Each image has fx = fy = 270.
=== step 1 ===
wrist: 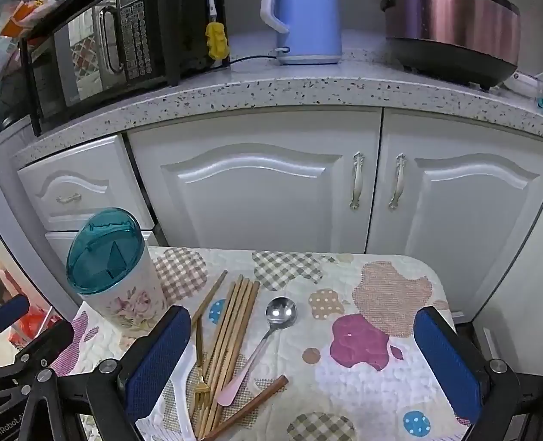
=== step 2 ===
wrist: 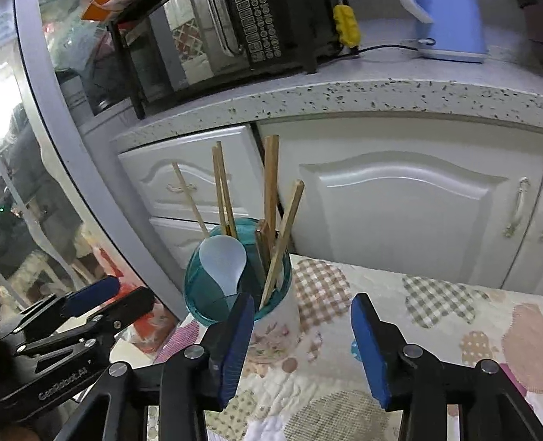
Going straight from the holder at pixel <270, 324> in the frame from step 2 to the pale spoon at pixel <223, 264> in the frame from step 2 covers 9.1 centimeters.
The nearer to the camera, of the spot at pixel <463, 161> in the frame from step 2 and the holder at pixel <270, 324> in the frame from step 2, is the holder at pixel <270, 324> in the frame from step 2.
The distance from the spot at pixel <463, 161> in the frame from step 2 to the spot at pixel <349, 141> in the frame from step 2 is 16.2 centimeters.
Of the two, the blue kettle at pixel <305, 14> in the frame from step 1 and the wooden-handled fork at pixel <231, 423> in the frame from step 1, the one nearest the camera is the wooden-handled fork.
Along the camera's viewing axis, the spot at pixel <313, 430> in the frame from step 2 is 21.5 centimeters out.
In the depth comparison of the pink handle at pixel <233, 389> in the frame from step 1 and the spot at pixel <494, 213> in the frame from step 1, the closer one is the pink handle at pixel <233, 389> in the frame from step 1.
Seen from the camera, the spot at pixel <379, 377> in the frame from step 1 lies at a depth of 24.1 centimeters.
